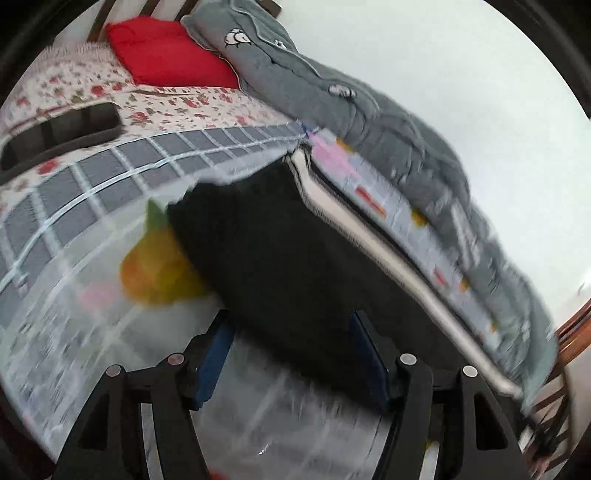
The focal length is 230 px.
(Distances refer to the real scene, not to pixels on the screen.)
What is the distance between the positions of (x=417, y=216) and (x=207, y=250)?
1.703 ft

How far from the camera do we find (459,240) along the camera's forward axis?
1.490 feet

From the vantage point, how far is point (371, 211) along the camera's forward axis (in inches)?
15.59

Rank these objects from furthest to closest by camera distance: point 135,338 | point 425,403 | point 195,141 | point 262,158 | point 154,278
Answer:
point 262,158 > point 195,141 > point 154,278 > point 135,338 > point 425,403

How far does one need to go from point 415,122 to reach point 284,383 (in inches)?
24.93

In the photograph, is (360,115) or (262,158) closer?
(262,158)

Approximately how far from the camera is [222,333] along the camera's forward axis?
9.7 centimetres

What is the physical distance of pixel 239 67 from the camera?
1.262 feet

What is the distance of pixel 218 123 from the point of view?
0.853 ft

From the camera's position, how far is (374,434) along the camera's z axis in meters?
0.117

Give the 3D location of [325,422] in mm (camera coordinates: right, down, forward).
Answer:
(20, 100, 109)

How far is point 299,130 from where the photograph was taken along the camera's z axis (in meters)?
0.411

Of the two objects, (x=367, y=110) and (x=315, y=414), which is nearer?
(x=315, y=414)

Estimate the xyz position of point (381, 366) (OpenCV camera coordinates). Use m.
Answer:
(0.033, 0.040, 0.073)

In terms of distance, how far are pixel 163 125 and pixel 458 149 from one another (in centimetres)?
89.4

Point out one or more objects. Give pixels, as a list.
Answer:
- red pillow (166, 55)
- grey checked band (111, 172)
- dark wooden headboard (99, 17)

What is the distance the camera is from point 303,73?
1.350 feet

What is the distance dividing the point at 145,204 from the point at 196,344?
101 mm
